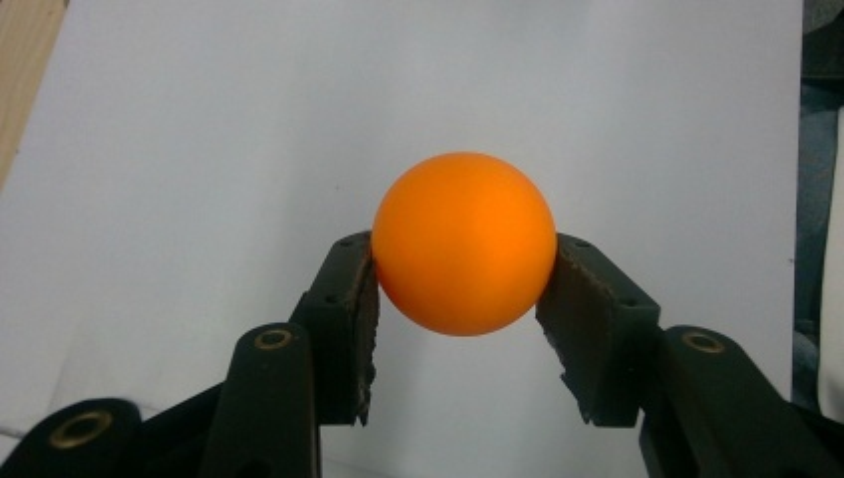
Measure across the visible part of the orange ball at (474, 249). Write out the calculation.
Actual span ≈ 3.3 cm
Endpoints: (383, 203), (543, 284)
Apparent span = √((543 - 383)² + (284 - 203)²) = 179 px
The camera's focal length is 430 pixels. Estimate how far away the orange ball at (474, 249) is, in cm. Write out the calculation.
Depth = focal length × actual span / apparent span = 430 × 3.3 / 179 = 7.9 cm
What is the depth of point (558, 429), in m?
0.233
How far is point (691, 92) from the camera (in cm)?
25.5
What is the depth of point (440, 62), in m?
0.281
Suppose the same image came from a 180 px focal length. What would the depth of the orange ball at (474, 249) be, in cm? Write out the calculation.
Depth = focal length × actual span / apparent span = 180 × 3.3 / 179 = 3.3 cm
